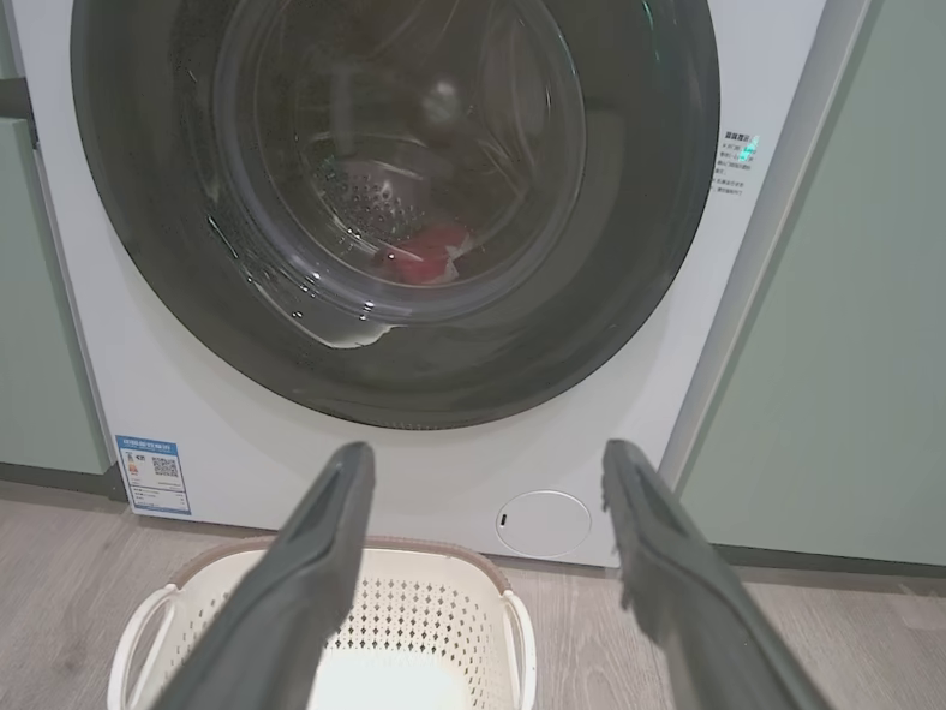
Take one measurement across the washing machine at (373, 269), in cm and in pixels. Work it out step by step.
Physical size: about 60.9 cm
Endpoints: (64, 269), (730, 269)
Apparent size = 730 - 64 = 666 px
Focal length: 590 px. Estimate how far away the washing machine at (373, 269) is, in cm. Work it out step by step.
Distance = focal length * physical size / apparent size = 590 * 60.9 / 666 = 54.0 cm
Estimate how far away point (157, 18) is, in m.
0.41
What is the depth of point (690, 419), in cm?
64.9
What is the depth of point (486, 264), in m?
0.55
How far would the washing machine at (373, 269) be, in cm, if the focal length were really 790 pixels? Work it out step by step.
Distance = focal length * physical size / apparent size = 790 * 60.9 / 666 = 72.2 cm
